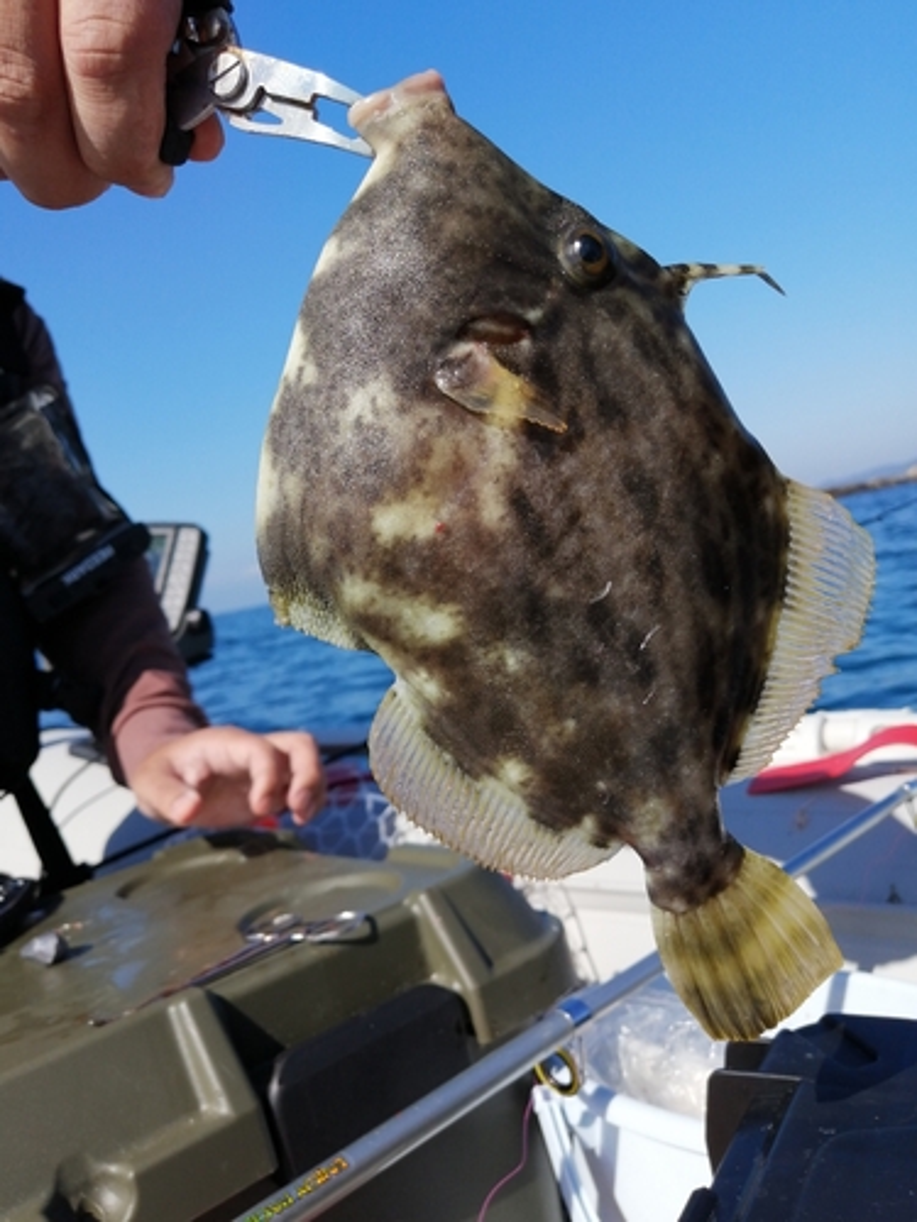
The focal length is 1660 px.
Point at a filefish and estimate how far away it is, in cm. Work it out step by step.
Location: (551, 543)
Edge pixels: (360, 103), (764, 1027)
Apparent size = sqrt((764 - 360)^2 + (1027 - 103)^2) = 1008 px
True size ≈ 27.1 cm
Distance = focal length * true size / apparent size = 1660 * 27.1 / 1008 = 44.6 cm
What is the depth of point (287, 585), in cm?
45.8
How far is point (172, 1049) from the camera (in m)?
0.583
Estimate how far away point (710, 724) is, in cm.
46.4
